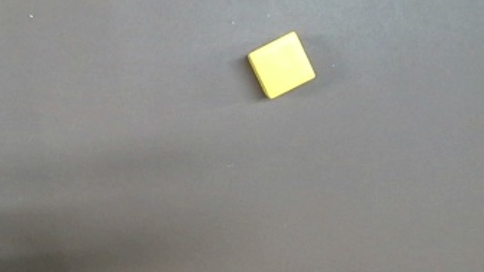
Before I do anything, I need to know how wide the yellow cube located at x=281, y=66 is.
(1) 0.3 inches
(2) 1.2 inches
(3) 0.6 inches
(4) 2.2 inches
(4)
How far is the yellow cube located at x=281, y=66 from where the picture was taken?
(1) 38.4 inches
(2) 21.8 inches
(2)
